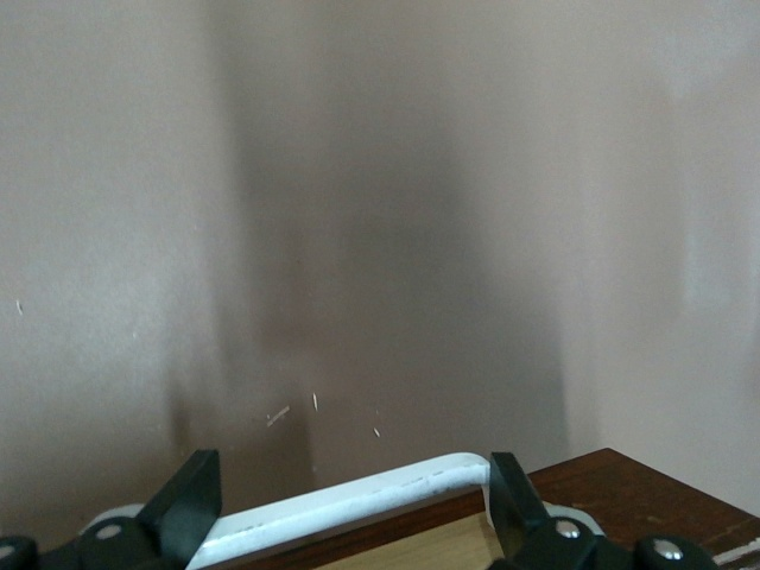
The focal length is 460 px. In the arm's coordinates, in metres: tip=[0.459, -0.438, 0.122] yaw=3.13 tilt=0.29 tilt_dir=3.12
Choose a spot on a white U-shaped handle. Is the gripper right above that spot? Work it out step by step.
White U-shaped handle: pixel (358, 496)
Going straight down, the gripper lands at: (354, 464)
Offset right in the picture ≈ -0.003 m
Offset up in the picture ≈ -0.002 m
Picture right, in the arm's axes = (cos(yaw), sin(yaw)) = (cos(3.13), sin(3.13)) = (-1.000, 0.012)
Picture up, in the arm's axes = (-sin(yaw), cos(yaw)) = (-0.012, -1.000)
Move = offset right × picture right + offset up × picture up = -0.003 × (-1.000, 0.012) + (-0.002) × (-0.012, -1.000) = (0.003, 0.002) m
Goal = tip + move = (0.459, -0.438) + (0.003, 0.002) = (0.462, -0.436) m
Length of the move = √(0.003² + 0.002²) = 0.004 m
Lined up (within 0.02 m)? 0.004 < 0.02, so yes
